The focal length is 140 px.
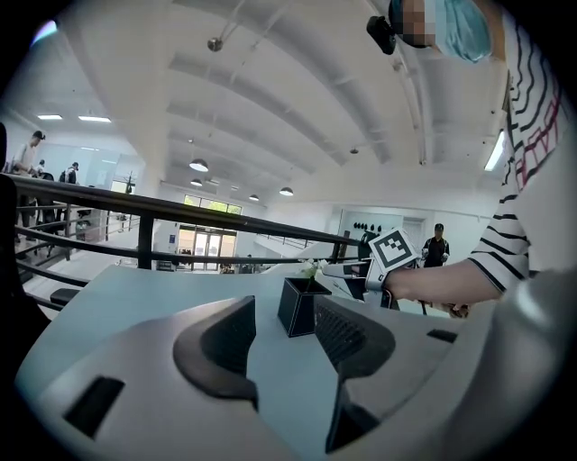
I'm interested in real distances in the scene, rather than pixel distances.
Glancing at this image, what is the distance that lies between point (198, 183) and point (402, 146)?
750.5cm

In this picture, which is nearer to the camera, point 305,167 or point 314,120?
point 314,120

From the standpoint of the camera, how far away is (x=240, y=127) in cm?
343.0

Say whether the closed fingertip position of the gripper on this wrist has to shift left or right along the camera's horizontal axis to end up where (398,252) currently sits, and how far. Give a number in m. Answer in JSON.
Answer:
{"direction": "right", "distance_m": 0.180}

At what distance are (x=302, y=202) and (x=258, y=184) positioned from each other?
2.647 m

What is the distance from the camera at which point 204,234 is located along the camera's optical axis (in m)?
6.857

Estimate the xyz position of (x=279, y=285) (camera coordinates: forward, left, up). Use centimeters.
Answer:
(56.8, 3.7, -24.6)

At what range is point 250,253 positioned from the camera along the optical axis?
7.792 metres

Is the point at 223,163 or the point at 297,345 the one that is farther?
the point at 223,163

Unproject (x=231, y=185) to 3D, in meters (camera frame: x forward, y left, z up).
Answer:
(6.175, 2.778, 2.190)

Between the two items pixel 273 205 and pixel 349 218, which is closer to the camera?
pixel 349 218

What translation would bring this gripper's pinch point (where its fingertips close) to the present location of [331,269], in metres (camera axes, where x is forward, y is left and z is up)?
(0.178, -0.087, -0.035)

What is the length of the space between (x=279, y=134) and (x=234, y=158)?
2095 mm

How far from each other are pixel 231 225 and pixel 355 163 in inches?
205.92

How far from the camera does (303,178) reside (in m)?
6.036

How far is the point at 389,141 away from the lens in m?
2.762

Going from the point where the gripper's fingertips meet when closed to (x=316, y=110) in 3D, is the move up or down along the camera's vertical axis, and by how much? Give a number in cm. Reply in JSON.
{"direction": "up", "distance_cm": 289.8}

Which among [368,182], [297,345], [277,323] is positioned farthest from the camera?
[368,182]

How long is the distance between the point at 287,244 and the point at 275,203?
2.339 meters

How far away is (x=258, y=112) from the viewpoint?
9.399 feet

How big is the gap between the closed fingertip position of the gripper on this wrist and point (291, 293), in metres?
0.201

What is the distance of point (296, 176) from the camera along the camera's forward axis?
20.014 ft

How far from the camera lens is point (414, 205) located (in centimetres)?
303.7

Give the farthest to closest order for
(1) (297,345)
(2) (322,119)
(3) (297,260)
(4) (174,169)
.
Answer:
(4) (174,169), (2) (322,119), (3) (297,260), (1) (297,345)

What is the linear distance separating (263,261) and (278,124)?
4012 mm

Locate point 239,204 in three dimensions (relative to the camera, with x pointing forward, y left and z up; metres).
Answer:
(6.814, 2.553, 1.308)

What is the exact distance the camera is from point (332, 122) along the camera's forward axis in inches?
112.09
